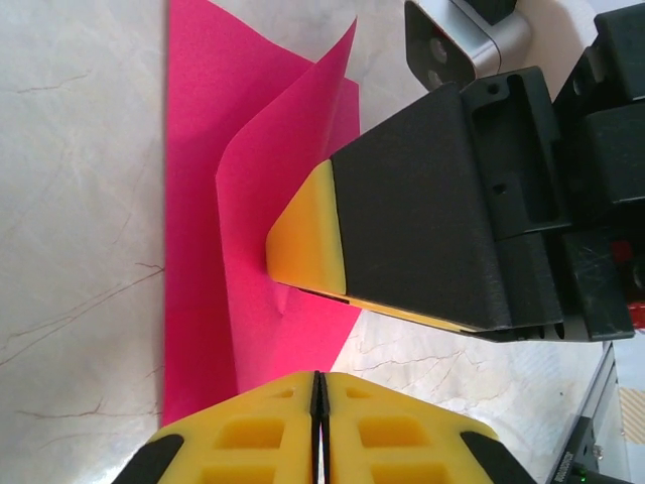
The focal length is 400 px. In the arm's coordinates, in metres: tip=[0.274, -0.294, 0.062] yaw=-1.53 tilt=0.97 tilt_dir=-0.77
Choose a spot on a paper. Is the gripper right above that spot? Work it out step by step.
Paper: at (233, 162)
Where the gripper would land: (217, 371)
Offset right in the picture ≈ 0.001 m
Offset up in the picture ≈ 0.067 m
Picture right, in the arm's axes = (cos(yaw), sin(yaw)) = (cos(-1.53), sin(-1.53)) = (0.041, -0.999)
Picture up, in the arm's axes = (-sin(yaw), cos(yaw)) = (0.999, 0.041)
Move = offset right × picture right + offset up × picture up = 0.001 × (0.041, -0.999) + 0.067 × (0.999, 0.041) = (0.067, 0.002) m
New position = tip + move = (0.274, -0.294) + (0.067, 0.002) = (0.341, -0.292) m
Distance to move = √(0.067² + 0.002²) = 0.067 m
Lined up (within 0.02 m)? 0.067 ≥ 0.02, so no
